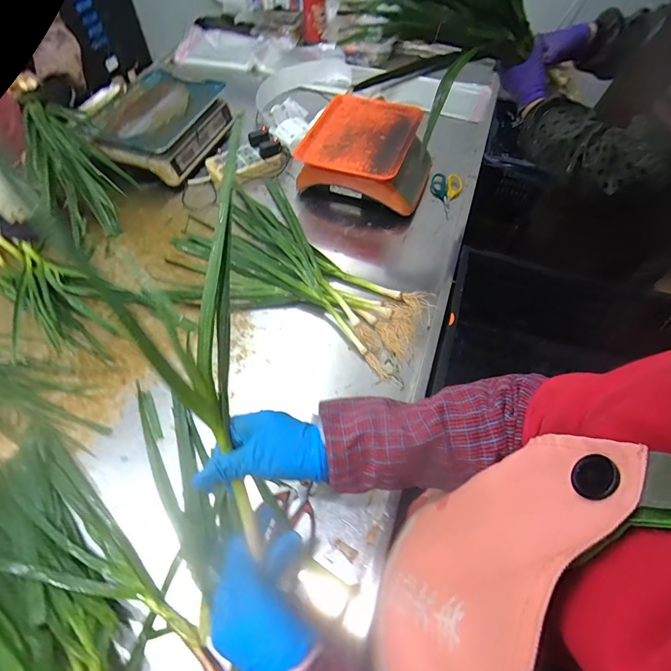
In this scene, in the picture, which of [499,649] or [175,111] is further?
[175,111]

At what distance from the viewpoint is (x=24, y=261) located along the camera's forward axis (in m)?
0.805

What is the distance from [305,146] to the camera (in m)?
0.836

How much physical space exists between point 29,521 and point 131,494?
0.129 meters

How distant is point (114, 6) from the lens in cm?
161.7

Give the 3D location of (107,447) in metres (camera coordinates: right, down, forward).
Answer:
(-0.366, 0.179, 0.610)

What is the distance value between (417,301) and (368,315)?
0.330 ft

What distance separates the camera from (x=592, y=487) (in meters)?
0.201

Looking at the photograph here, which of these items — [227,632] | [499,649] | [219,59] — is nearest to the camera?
[499,649]

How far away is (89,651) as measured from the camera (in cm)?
43.7

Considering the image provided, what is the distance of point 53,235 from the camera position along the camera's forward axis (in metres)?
0.834

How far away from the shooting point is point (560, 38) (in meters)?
0.704

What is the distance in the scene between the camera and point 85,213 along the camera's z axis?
2.801 feet

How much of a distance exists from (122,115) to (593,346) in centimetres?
126.4

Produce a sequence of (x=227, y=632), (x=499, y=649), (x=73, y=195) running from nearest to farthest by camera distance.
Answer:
(x=499, y=649), (x=227, y=632), (x=73, y=195)

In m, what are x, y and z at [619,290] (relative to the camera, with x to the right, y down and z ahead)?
(0.570, -0.091, 0.764)

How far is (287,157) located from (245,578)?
3.037 feet

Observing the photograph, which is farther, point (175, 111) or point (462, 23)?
point (175, 111)

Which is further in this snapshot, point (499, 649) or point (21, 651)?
point (21, 651)

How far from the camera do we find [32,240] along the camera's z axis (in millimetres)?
835

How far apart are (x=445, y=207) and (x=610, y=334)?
462mm

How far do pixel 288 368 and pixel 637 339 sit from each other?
74.7 cm

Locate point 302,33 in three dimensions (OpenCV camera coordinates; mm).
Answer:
(-117, -1062, 1336)
